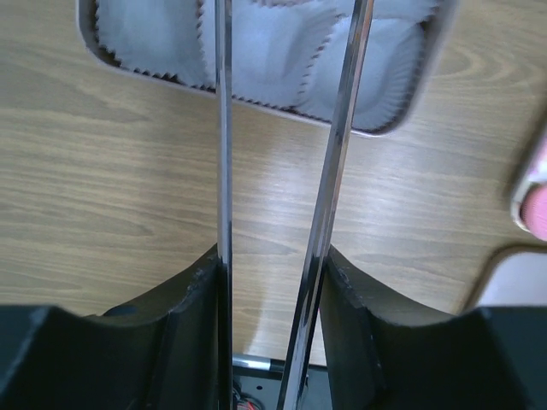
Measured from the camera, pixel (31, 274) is 29.4 cm away.
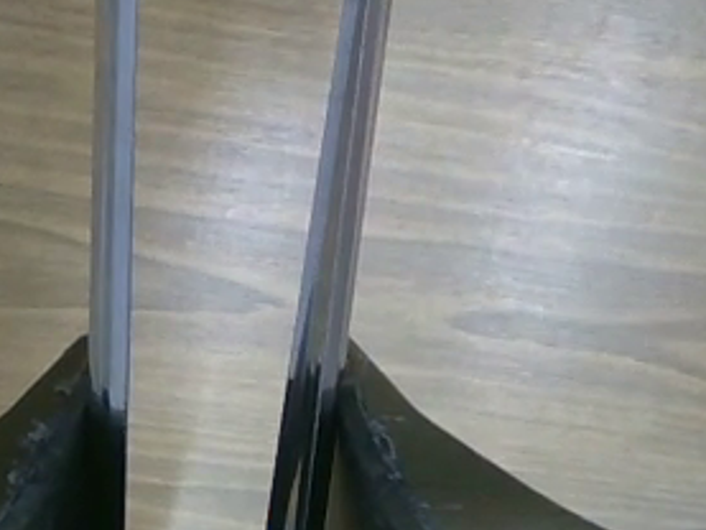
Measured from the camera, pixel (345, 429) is 11.3 cm away.
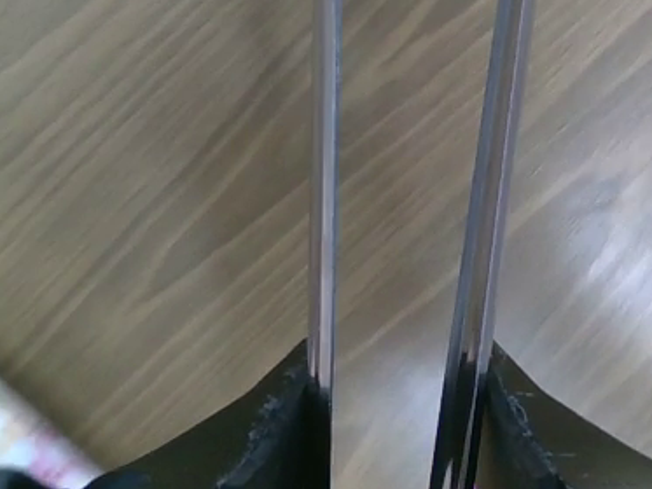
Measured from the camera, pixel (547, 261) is 19.9 cm away.
